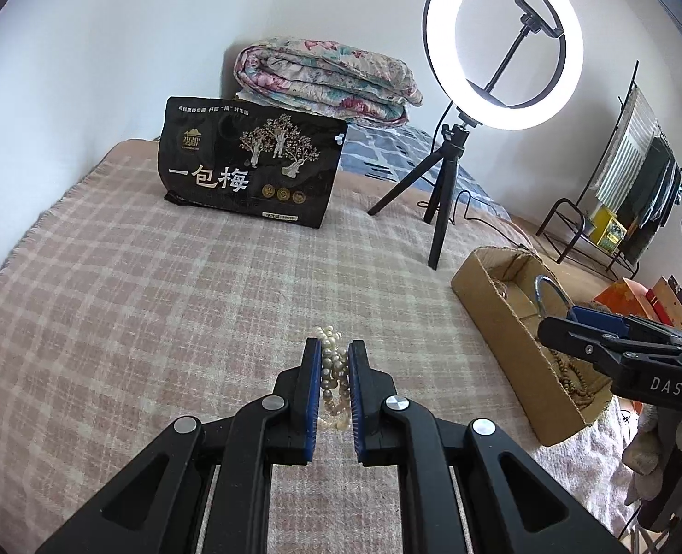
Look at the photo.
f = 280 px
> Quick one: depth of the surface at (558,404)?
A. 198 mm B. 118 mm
A. 198 mm
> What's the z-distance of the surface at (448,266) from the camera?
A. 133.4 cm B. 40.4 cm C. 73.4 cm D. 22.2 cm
B. 40.4 cm
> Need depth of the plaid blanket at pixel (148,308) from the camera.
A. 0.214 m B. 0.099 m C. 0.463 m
A. 0.214 m
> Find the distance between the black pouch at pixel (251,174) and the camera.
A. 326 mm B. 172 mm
A. 326 mm
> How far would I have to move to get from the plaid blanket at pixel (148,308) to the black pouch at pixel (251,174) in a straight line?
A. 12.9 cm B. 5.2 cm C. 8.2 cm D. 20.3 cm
D. 20.3 cm
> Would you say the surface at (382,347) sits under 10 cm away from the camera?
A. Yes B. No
B. No
